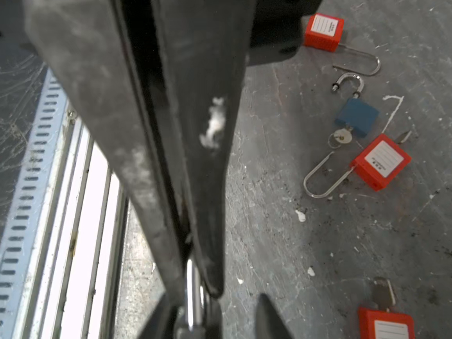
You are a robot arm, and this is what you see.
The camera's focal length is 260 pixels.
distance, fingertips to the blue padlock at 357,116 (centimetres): 28.4
